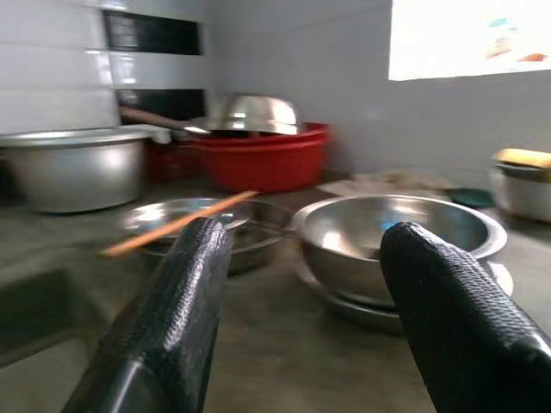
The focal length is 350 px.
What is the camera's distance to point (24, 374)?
14.54 inches

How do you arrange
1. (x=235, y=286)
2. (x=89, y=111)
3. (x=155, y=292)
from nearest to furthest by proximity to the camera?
1. (x=155, y=292)
2. (x=235, y=286)
3. (x=89, y=111)

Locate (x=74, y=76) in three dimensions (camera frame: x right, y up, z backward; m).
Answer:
(-0.494, 0.303, -0.835)

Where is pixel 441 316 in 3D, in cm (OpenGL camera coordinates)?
(3.2, -2.3, -6.9)

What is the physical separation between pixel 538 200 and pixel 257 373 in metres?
0.406

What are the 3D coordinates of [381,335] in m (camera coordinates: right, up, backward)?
(0.073, -0.094, -0.243)

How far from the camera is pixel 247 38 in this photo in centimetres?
90.7

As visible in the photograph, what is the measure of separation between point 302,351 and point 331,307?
4.6cm

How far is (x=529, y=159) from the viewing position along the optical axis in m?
0.420

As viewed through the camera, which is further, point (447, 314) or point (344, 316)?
point (344, 316)

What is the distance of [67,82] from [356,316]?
89.2cm

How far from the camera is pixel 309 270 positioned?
10.32 inches

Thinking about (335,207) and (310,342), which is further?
(335,207)

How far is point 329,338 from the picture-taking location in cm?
24.3

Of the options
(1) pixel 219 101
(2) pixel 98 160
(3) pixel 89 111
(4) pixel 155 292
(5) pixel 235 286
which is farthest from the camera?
(3) pixel 89 111

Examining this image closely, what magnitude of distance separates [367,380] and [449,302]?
165 mm

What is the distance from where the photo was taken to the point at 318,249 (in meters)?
0.238

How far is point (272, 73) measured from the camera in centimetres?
87.3

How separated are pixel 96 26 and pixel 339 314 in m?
0.916

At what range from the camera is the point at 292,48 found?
2.689ft

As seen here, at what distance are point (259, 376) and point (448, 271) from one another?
0.175m

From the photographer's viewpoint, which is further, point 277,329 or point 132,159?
point 132,159

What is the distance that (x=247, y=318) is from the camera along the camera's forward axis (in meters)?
0.269
